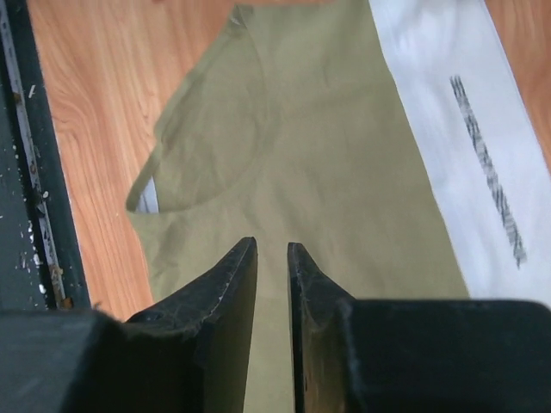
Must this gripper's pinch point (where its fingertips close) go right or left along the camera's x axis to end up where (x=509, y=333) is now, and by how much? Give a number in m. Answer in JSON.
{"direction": "right", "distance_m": 0.022}

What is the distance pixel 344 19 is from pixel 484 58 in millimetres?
99

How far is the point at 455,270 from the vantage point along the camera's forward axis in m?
0.236

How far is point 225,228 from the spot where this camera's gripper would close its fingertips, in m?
0.125

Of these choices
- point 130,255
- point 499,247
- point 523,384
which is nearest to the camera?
point 523,384

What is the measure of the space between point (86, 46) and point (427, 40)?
0.266m

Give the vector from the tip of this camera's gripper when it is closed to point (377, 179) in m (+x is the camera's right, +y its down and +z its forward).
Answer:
(0.071, -0.036, 0.101)

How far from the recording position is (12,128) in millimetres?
313

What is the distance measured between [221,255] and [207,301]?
184 mm

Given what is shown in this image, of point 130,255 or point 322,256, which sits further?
point 130,255

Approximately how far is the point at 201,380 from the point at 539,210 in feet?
0.807

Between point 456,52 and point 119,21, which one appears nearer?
point 456,52

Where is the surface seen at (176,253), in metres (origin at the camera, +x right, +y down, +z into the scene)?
(-0.073, 0.035, 0.276)

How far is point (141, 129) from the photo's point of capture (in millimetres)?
289

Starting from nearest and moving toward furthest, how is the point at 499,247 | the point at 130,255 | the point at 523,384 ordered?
the point at 523,384
the point at 499,247
the point at 130,255

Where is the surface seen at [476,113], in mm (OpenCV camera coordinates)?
(134, -62, 240)

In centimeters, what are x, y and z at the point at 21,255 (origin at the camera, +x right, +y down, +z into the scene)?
(-20.5, 3.9, 30.2)

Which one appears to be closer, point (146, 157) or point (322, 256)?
point (322, 256)

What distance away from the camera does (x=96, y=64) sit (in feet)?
0.987

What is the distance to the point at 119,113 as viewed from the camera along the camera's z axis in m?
0.294

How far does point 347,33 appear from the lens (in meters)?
0.262

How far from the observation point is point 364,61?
25.8 centimetres

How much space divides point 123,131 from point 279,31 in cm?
14.2

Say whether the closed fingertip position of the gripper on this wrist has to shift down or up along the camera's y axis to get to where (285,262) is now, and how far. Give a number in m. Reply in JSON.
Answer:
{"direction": "down", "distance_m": 0.022}

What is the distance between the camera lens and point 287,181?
26.3 centimetres

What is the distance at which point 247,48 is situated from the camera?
10.86 inches

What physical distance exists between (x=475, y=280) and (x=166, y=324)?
0.224 m
